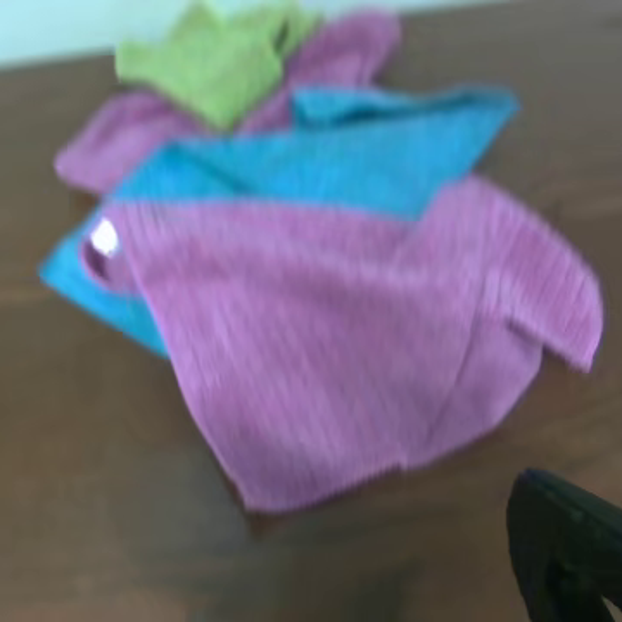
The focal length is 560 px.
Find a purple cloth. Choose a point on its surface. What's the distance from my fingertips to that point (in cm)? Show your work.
Where the fingertips would meet: at (226, 514), depth ≈ 9.5 cm
Purple cloth: at (358, 325), depth ≈ 26.9 cm
Ahead = object depth − fingertip depth = 26.9 − 9.5 = 17.4 cm
Right of the fingertips ≈ 6.3 cm
Down from the fingertips ≈ -2.7 cm
Straight-line distance = √(ahead² + right² + down²) = √(17.4² + 6.3² + (-2.7)²) = 18.7 cm
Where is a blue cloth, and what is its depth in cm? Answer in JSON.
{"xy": [377, 145], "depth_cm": 34.6}
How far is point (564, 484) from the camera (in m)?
0.09
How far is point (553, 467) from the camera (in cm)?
24.8
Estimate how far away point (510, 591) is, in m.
0.22
